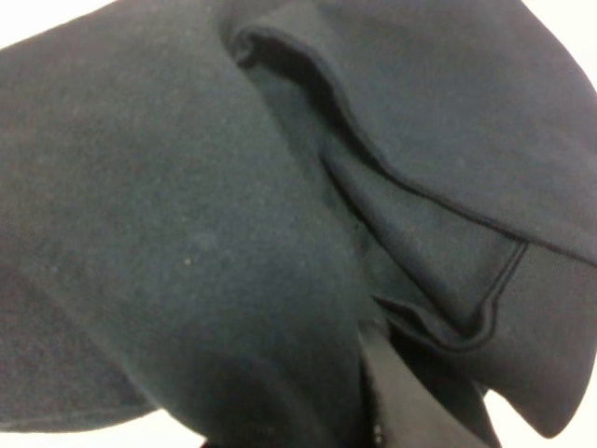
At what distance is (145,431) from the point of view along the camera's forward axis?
0.20 meters

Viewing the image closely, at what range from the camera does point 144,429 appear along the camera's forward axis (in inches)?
8.06

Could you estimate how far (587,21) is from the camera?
0.35 metres
